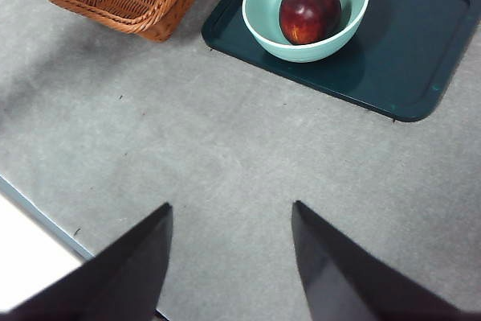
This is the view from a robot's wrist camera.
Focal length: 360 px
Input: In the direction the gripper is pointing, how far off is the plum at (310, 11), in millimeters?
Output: 258 mm
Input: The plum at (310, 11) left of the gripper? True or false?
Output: False
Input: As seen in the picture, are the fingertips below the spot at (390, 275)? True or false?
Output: False
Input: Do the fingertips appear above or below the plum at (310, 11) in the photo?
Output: Below
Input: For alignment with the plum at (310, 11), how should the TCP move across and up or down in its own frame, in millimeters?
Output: Right 76 mm, up 49 mm
